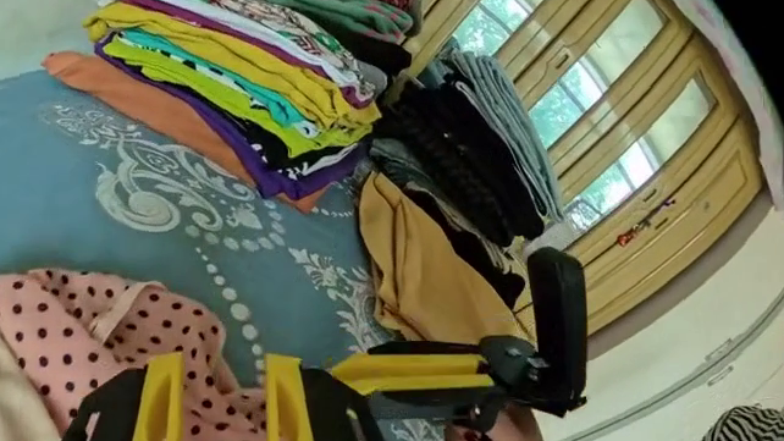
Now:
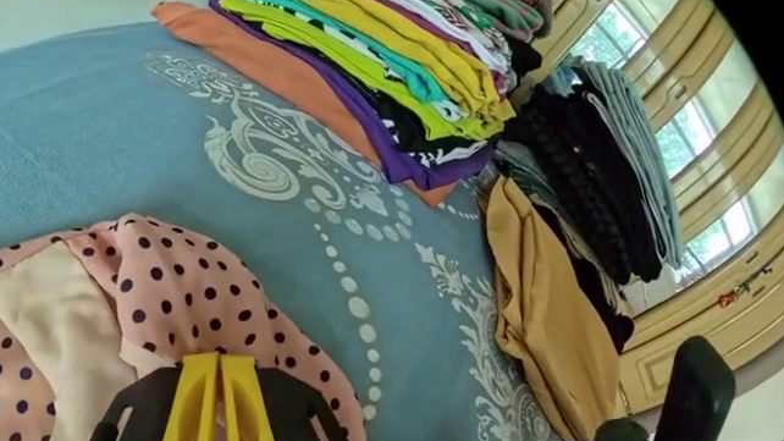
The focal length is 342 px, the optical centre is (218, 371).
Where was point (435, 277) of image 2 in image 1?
[310, 274]
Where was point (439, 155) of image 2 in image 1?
[304, 168]
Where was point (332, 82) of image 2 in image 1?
[206, 115]
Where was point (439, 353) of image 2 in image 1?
[319, 338]
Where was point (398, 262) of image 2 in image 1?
[274, 266]
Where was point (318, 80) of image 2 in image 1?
[193, 114]
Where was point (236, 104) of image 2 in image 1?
[121, 147]
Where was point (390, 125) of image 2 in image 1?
[258, 148]
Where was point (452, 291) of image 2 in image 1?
[327, 283]
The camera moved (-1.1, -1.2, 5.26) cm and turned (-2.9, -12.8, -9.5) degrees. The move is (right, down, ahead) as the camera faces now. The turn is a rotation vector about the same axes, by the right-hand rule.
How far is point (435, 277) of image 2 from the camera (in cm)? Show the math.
In image 1: (310, 274)
Lens distortion: too large to triangulate
Depth by eye ≈ 32.9 cm
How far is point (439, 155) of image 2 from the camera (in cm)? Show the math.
In image 1: (304, 168)
Lens distortion: too large to triangulate
Depth by eye ≈ 32.4 cm
